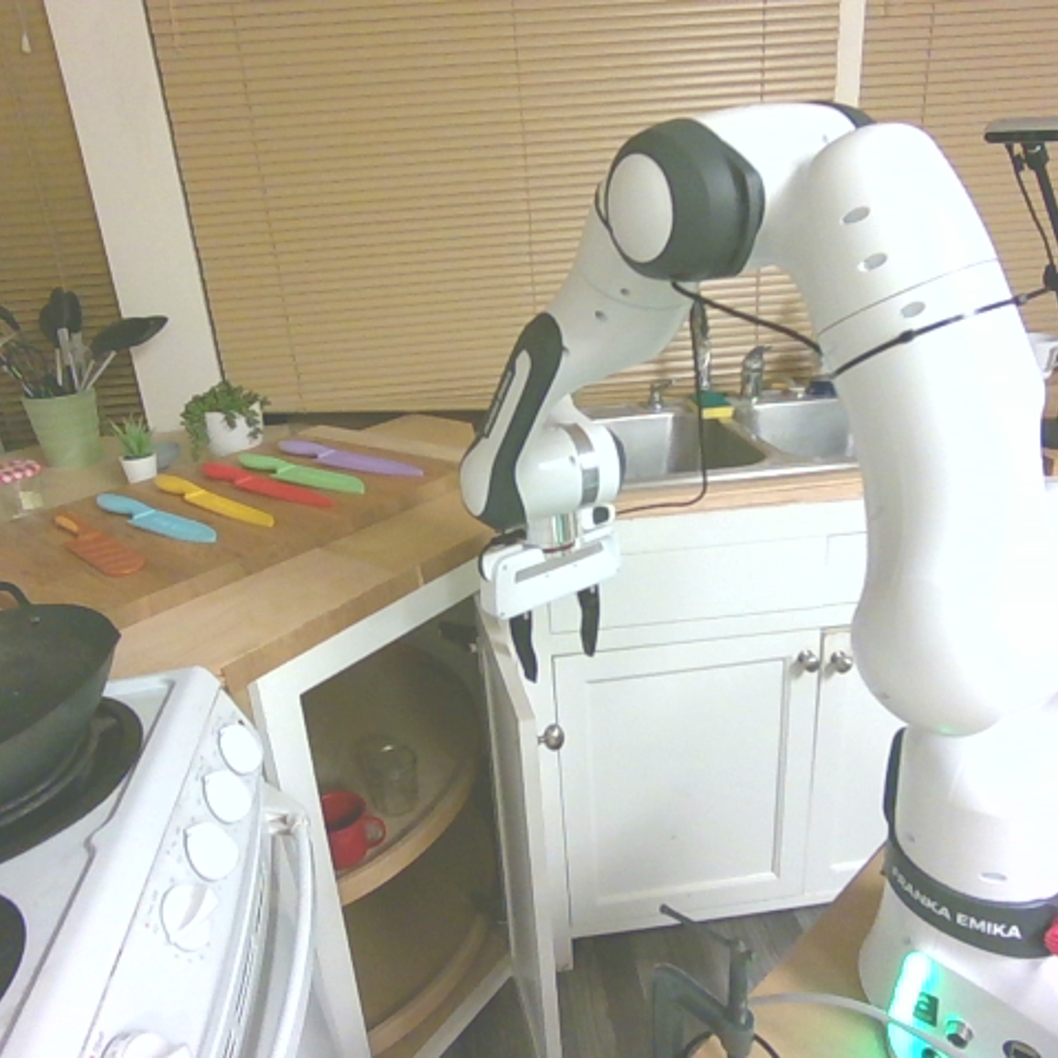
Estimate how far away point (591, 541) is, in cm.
109.2
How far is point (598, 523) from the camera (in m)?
1.070
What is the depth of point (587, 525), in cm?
105.5
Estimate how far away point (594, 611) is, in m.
1.121
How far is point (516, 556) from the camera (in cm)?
102.3
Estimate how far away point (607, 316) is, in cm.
74.5
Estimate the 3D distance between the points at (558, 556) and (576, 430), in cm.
19.2
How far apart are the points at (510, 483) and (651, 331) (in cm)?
21.4
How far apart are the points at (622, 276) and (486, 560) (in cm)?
40.7
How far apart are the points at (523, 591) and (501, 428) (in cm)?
25.6
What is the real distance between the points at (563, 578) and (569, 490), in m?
0.187
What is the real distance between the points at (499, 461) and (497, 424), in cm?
3.7
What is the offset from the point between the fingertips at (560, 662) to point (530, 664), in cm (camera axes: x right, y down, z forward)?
-4.0, -0.2, -3.4
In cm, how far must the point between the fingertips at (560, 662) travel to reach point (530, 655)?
6.2
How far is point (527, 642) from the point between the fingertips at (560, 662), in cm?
7.5
